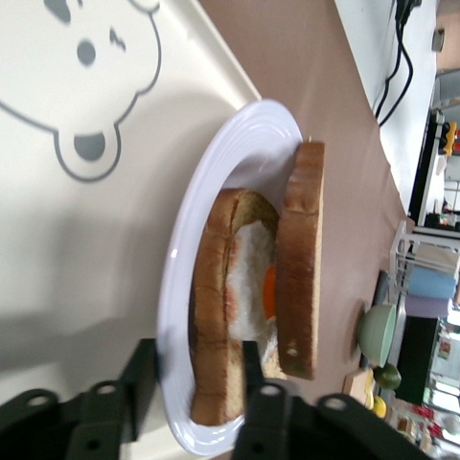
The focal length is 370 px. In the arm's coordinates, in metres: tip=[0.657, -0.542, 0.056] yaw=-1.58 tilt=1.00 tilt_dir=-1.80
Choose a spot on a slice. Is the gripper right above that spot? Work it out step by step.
Slice: at (299, 232)
Spot straight below the gripper: (182, 367)
Gap right in the image ≈ 0.063 m
Gap up in the image ≈ 0.053 m
Image right, in the arm's axes = (cos(yaw), sin(yaw)) = (cos(-1.58), sin(-1.58)) = (-0.009, -1.000)
Image up, in the arm's axes = (-sin(yaw), cos(yaw)) = (1.000, -0.009)
Move = gap right × image right + gap up × image up = 0.063 × (-0.009, -1.000) + 0.053 × (1.000, -0.009) = (0.052, -0.063) m
Goal = tip + move = (0.657, -0.542) + (0.052, -0.063) = (0.709, -0.605) m
Length of the move = √(0.052² + (-0.063)²) = 0.082 m
Lined up (within 0.02 m)? 0.082 ≥ 0.02, so no
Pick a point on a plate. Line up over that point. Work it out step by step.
Plate: at (250, 153)
Spot straight below the gripper: (182, 367)
Gap right in the image ≈ 0.079 m
Gap up in the image ≈ 0.090 m
Image right, in the arm's axes = (cos(yaw), sin(yaw)) = (cos(-1.58), sin(-1.58)) = (-0.009, -1.000)
Image up, in the arm's axes = (-sin(yaw), cos(yaw)) = (1.000, -0.009)
Move = gap right × image right + gap up × image up = 0.079 × (-0.009, -1.000) + 0.090 × (1.000, -0.009) = (0.089, -0.080) m
Goal = tip + move = (0.657, -0.542) + (0.089, -0.080) = (0.746, -0.622) m
Length of the move = √(0.089² + (-0.080)²) = 0.120 m
Lined up before moving (within 0.02 m)? 0.120 ≥ 0.02, so no
